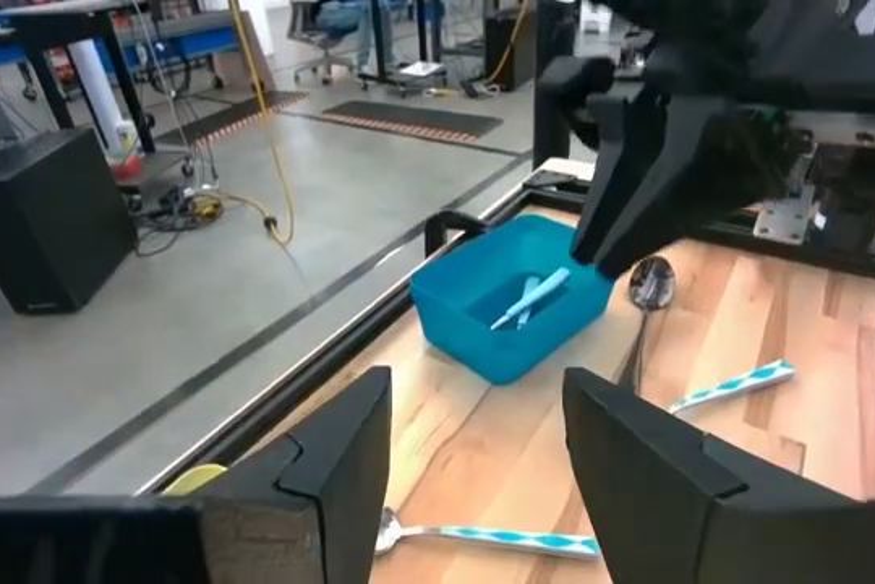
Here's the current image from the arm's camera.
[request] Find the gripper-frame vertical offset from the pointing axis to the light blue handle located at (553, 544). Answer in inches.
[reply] Down 8.1 in
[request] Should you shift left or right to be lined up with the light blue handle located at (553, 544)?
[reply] Right
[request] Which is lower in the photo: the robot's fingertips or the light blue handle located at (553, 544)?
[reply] The light blue handle located at (553, 544)
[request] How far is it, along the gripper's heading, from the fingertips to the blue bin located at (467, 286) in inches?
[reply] 16.5 in
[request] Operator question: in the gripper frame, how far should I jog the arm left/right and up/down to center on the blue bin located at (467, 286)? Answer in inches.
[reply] Right 1.0 in, down 4.7 in
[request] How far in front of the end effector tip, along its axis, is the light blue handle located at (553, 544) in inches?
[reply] 6.4 in
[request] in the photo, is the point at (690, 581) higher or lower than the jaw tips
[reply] Lower
